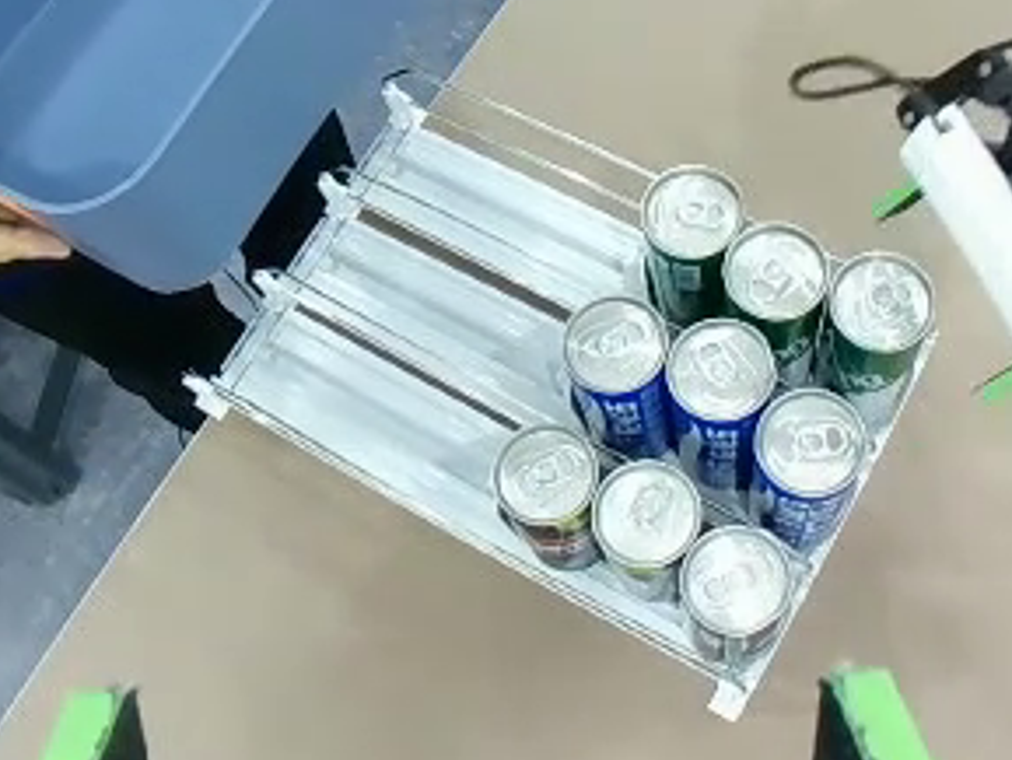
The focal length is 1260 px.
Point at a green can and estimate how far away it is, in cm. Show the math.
Location: (772, 267)
Opposite edges: (777, 225), (777, 358)
Apparent size = 358 - 225 = 133 px
Actual size ≈ 6.6 cm
Distance = focal length · actual size / apparent size = 1260 · 6.6 / 133 = 62.5 cm
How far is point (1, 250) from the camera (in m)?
0.538
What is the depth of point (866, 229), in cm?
74.8
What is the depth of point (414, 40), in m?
2.001
